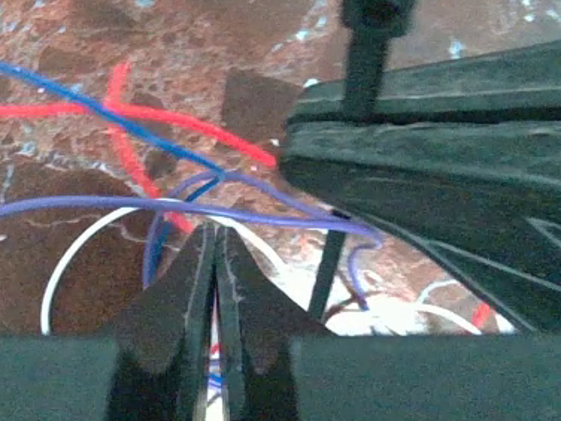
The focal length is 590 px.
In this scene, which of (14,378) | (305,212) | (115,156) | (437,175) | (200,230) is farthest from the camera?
(305,212)

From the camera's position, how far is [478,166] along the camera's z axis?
0.242ft

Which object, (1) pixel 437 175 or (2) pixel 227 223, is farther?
(2) pixel 227 223

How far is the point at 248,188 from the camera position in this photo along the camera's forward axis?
177mm

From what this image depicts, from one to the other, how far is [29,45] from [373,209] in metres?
0.114

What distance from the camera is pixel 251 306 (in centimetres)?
9.4

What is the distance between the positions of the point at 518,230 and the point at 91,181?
0.117 meters

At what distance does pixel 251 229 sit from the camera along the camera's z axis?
0.582 ft

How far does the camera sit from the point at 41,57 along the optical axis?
15.6 cm

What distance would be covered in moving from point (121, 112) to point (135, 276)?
0.047 meters

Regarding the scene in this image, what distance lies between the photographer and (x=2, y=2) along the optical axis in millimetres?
152

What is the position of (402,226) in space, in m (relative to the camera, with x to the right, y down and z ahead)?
(0.019, 0.002, 0.097)

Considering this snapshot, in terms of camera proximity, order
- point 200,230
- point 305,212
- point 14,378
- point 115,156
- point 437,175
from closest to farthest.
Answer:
point 14,378 < point 437,175 < point 200,230 < point 115,156 < point 305,212

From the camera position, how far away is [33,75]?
0.509 ft

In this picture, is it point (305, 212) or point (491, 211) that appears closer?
point (491, 211)

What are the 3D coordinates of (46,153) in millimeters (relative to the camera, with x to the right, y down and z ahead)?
(-65, -16, 157)

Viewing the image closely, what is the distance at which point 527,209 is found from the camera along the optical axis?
76 mm

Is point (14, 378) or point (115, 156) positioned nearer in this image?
point (14, 378)

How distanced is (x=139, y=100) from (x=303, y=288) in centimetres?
7.6

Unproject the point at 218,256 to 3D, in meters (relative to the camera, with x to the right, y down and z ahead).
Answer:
(-0.013, 0.009, 0.122)

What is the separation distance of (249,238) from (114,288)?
0.140 feet

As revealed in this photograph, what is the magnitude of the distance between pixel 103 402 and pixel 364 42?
0.051 m

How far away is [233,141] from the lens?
0.575ft
